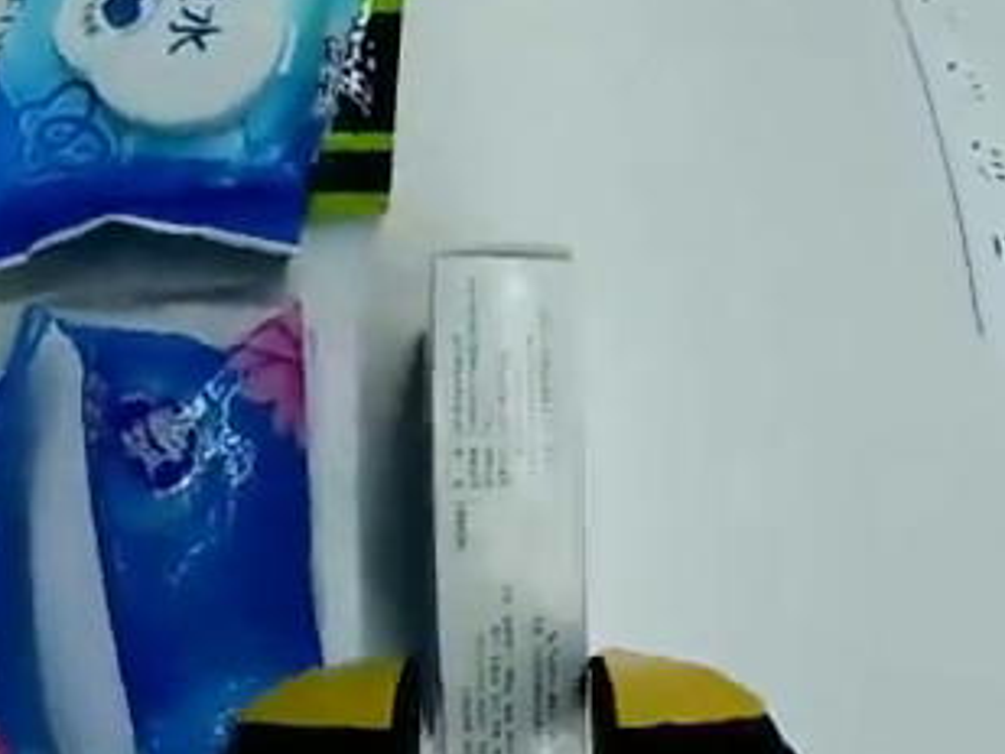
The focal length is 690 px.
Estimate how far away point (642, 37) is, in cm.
21.7
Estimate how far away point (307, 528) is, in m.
0.133
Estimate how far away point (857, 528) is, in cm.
19.8
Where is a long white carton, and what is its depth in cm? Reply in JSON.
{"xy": [509, 534], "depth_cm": 11.9}
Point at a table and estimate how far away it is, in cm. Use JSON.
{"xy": [824, 372], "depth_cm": 20.5}
